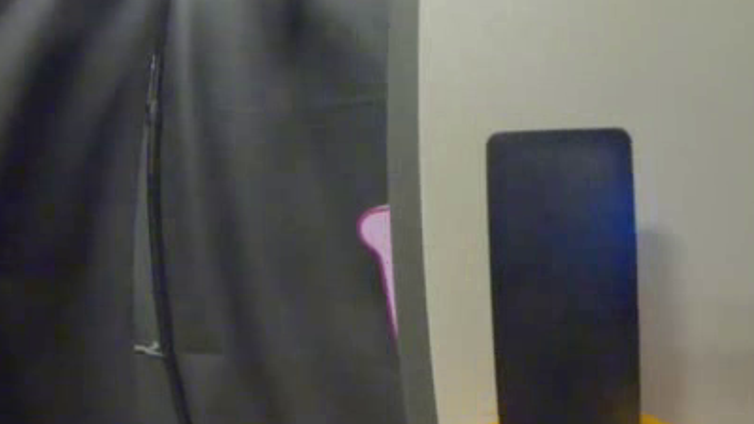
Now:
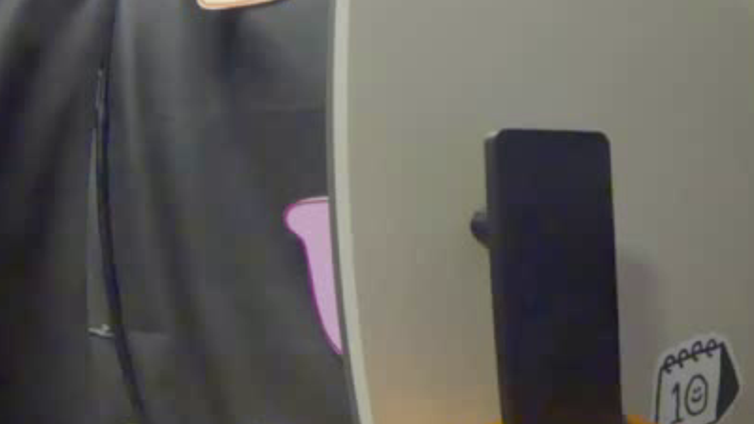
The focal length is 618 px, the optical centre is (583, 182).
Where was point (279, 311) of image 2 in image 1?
[351, 333]
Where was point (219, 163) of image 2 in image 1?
[300, 165]
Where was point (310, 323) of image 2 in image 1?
[385, 346]
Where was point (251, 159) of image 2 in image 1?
[319, 160]
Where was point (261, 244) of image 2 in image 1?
[330, 256]
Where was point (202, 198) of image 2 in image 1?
[282, 201]
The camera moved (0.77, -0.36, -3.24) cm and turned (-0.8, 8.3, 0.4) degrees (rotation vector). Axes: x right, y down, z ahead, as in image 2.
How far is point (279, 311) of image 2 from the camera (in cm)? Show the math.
Same point in image 1: (351, 333)
Lens distortion: too large to triangulate
Estimated depth: about 74.7 cm
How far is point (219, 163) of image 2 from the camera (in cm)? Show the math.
Same point in image 1: (300, 165)
Lens distortion: too large to triangulate
Estimated depth: about 74.5 cm
